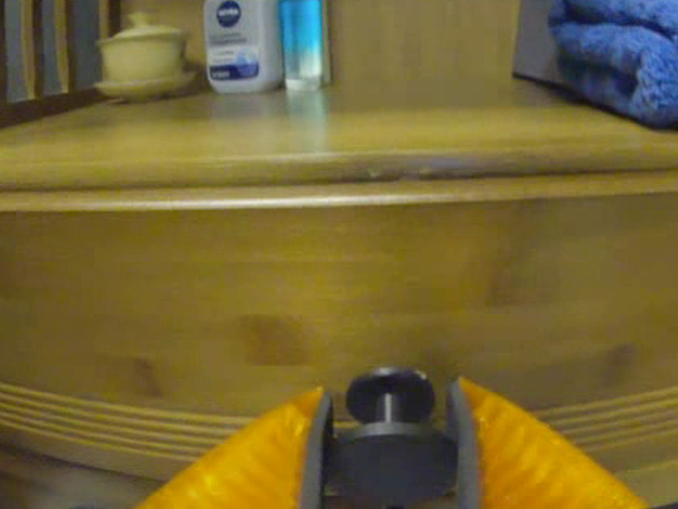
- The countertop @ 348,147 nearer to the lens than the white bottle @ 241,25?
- Yes
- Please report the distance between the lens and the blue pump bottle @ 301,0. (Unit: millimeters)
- 380 mm
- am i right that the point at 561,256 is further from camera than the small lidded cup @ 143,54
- No
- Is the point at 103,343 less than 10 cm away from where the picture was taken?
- No
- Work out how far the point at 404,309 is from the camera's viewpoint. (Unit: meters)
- 0.154 m
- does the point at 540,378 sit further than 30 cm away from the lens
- No
